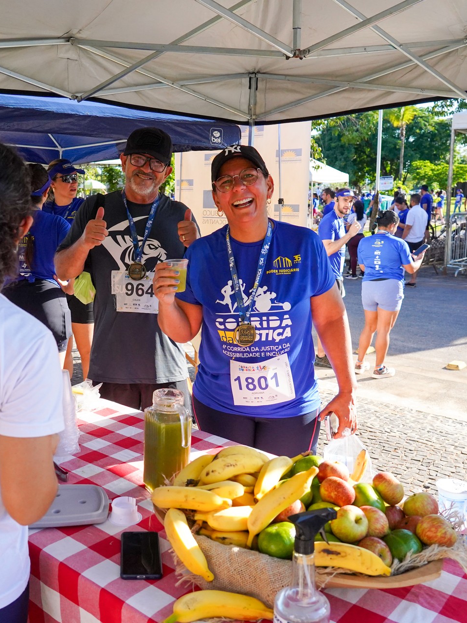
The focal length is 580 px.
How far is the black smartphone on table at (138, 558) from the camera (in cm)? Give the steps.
Opposite edges: (141, 531), (141, 579)
Real size ~ 11.5 cm
Apparent size = 579 - 531 = 48 px
Depth = focal length * real size / apparent size = 580 * 11.5 / 48 = 139.0 cm
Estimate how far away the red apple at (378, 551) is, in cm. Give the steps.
Opposite edges: (360, 540), (392, 562)
Real size ~ 7.9 cm
Apparent size = sqrt((392 - 360)**2 + (562 - 540)**2) = 39 px
Depth = focal length * real size / apparent size = 580 * 7.9 / 39 = 117.5 cm
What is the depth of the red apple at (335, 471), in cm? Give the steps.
Opposite edges: (317, 474), (350, 473)
Real size ~ 8.0 cm
Apparent size = sqrt((350 - 317)**2 + (474 - 473)**2) = 33 px
Depth = focal length * real size / apparent size = 580 * 8.0 / 33 = 140.6 cm
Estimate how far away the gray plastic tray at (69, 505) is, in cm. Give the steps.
Opposite edges: (30, 525), (105, 520)
Real size ~ 21.1 cm
Apparent size = sqrt((105 - 30)**2 + (525 - 520)**2) = 75 px
Depth = focal length * real size / apparent size = 580 * 21.1 / 75 = 163.2 cm
